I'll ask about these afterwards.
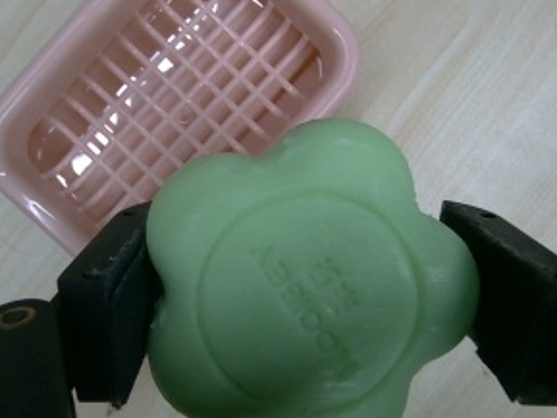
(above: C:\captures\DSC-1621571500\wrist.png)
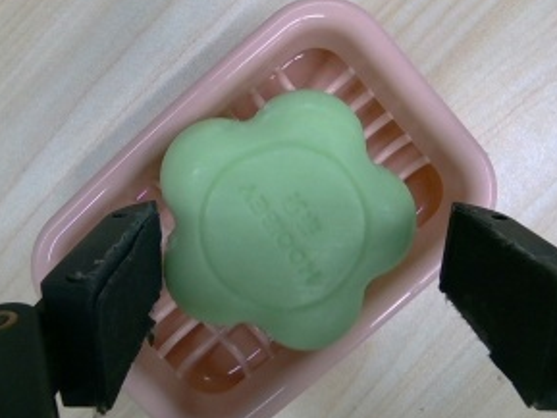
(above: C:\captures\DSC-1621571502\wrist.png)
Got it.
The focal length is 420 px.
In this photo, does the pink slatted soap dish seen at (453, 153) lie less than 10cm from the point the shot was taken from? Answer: nope
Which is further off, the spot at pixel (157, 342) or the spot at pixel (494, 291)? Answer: the spot at pixel (157, 342)
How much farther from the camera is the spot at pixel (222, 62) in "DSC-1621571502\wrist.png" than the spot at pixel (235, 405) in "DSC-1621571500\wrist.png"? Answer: 4.1cm
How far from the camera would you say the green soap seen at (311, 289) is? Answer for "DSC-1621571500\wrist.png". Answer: 7.1cm
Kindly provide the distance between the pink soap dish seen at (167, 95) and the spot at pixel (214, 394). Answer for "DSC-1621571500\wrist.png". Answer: 11.8cm
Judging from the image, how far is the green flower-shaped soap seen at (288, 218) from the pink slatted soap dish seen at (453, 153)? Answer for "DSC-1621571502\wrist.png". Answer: 5.7cm
